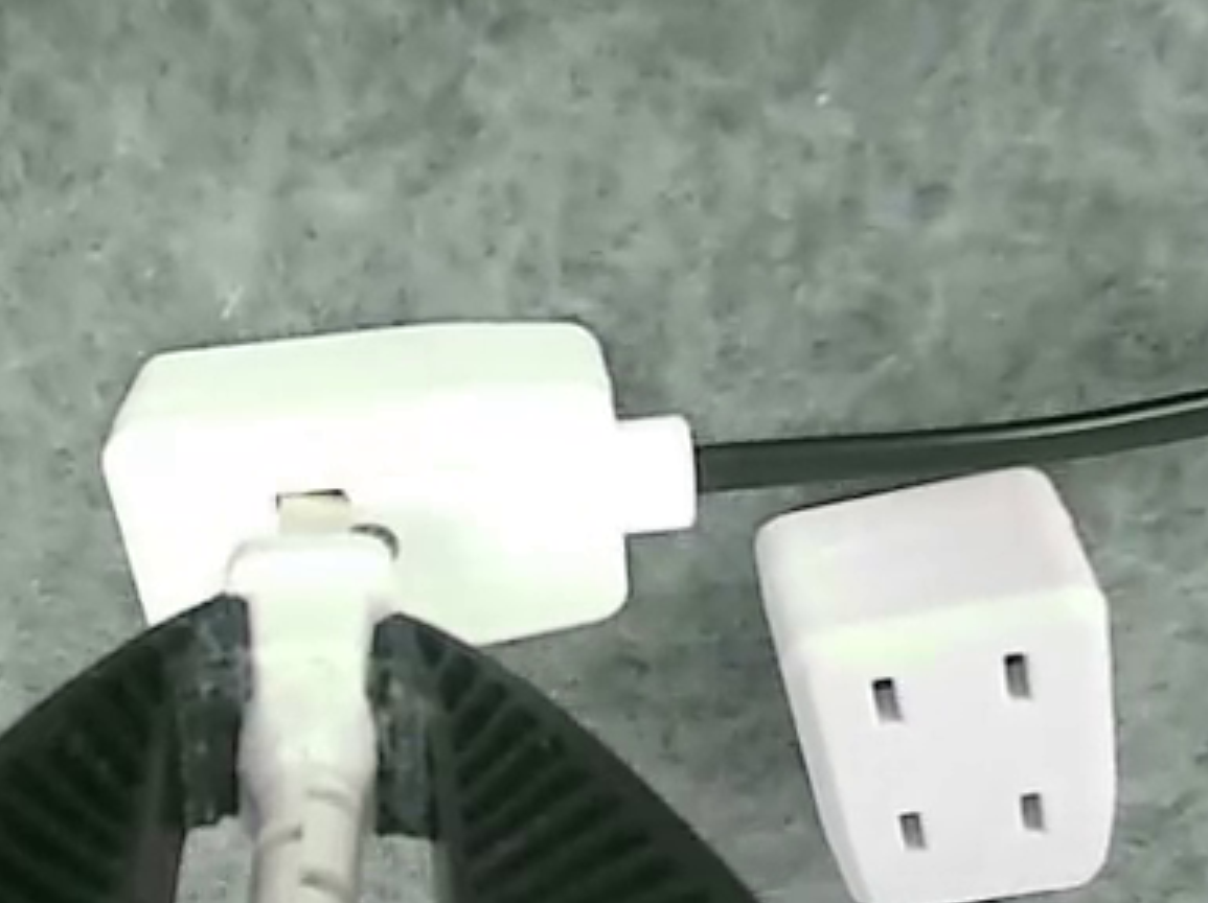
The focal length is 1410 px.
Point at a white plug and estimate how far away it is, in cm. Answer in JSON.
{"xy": [936, 612], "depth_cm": 13.2}
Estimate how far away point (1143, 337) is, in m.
0.142
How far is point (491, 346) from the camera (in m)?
0.138
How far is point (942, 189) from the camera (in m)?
0.136
